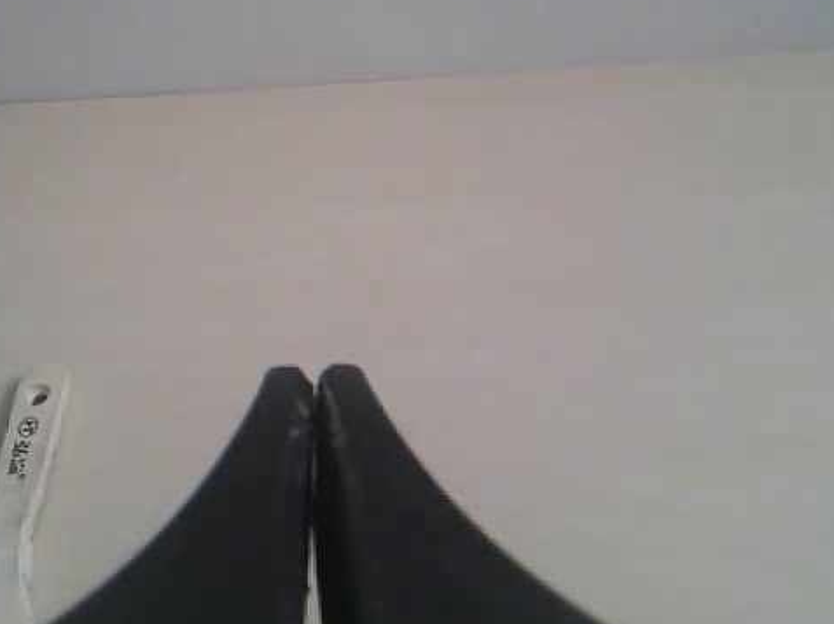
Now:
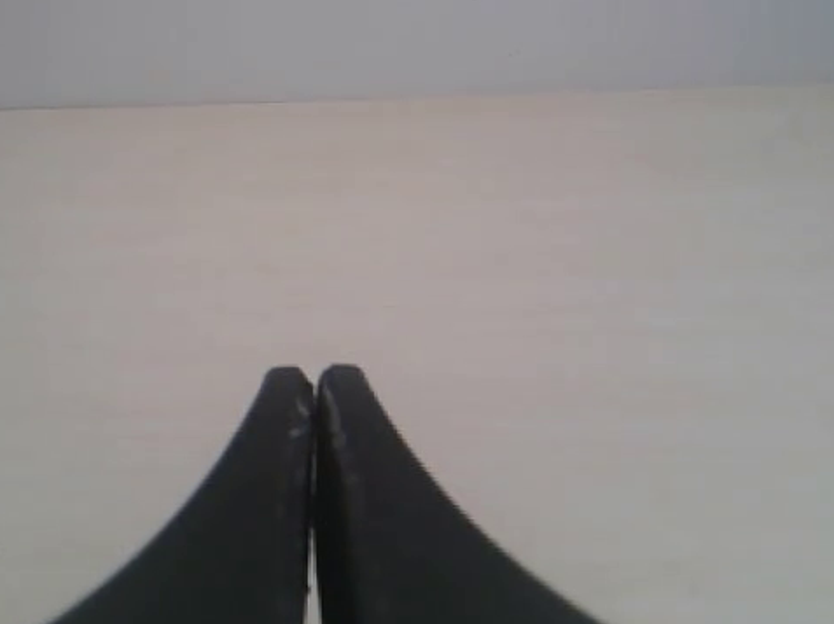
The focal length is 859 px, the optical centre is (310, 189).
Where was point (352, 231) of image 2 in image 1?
[454, 245]
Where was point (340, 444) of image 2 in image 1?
on the gripper
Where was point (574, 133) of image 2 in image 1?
[688, 112]
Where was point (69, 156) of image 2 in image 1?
[161, 159]
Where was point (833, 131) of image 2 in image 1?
out of view
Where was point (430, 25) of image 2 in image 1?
out of view
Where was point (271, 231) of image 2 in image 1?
[370, 247]
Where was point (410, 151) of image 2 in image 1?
[509, 141]
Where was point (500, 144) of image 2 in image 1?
[608, 129]
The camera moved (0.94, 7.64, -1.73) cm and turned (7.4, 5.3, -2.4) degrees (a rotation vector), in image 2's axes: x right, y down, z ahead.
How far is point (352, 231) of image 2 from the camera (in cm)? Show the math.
In image 1: (454, 245)
Lens distortion: small
With the camera's turn undone = (454, 245) rotated by (-7.4, -5.3, 2.4) degrees = (370, 361)
Disparity in y = 361 − 231 = 130 px
Pixels from centre = 361 − 189 = 172 px
Depth = (focal length × move down − pixels from centre × move ahead) ÷ disparity = (859 × 7.64 − 172 × (-1.73)) ÷ 130 = (6562.76 − (-297.56)) ÷ 130 = 6860.32 ÷ 130 = 52.8 cm
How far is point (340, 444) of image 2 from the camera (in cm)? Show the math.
In image 1: it moves with the camera, so can't triangulate
Estimated depth ≈ 9.4 cm
